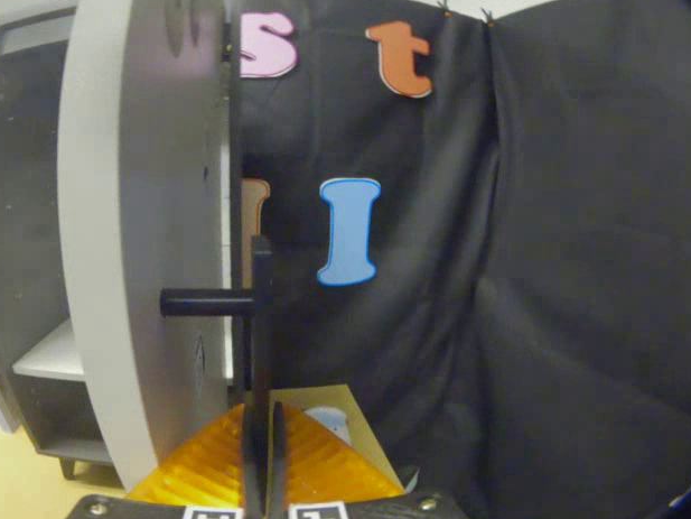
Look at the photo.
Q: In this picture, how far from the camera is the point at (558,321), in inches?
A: 31.2 in
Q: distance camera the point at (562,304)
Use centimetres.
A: 78.4 cm
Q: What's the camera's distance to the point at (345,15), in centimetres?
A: 79.9 cm
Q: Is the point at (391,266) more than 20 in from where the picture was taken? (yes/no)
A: Yes
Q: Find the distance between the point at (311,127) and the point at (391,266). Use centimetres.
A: 46.9 cm
